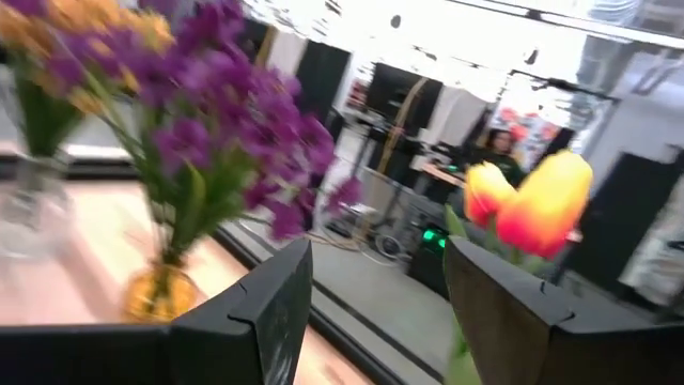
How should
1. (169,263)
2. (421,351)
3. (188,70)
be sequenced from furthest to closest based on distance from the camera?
(421,351) > (169,263) > (188,70)

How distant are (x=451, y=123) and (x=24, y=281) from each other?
2.389 m

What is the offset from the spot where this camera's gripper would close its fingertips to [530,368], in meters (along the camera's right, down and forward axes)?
(0.024, 0.015, -0.044)

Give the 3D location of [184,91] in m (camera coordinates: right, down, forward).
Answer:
(-0.105, -0.065, 0.221)

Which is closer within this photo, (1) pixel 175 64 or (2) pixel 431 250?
(1) pixel 175 64

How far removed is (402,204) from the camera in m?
3.013

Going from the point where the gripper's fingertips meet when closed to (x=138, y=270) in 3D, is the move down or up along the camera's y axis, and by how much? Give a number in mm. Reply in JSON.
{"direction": "down", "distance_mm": 94}

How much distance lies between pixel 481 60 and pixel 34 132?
3.472 m

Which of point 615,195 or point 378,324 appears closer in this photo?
point 378,324

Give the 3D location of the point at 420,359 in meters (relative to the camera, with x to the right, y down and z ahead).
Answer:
(0.402, 0.918, 1.893)

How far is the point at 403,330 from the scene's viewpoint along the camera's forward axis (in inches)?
82.88

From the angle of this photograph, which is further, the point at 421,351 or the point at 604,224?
the point at 604,224

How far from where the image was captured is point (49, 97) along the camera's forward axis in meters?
0.376

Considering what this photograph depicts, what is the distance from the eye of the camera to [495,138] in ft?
9.209

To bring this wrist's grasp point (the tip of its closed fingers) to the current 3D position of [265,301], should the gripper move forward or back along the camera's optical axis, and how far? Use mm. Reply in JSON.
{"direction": "back", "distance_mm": 44}

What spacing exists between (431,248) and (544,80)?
1.838m

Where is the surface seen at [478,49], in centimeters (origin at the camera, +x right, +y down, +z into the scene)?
(122.7, -134.5, 322.6)

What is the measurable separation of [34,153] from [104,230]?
0.202 metres

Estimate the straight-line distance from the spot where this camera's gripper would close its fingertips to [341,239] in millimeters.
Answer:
3043

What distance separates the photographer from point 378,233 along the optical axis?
10.360 ft

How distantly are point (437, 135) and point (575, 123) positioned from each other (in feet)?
4.889

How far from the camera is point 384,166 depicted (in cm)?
291.2

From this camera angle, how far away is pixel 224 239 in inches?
25.61

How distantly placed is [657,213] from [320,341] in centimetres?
269.9

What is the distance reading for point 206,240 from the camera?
652 mm

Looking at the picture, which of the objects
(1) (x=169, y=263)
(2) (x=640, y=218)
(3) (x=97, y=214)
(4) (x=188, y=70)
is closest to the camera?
(4) (x=188, y=70)

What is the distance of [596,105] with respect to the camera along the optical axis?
9.689 feet
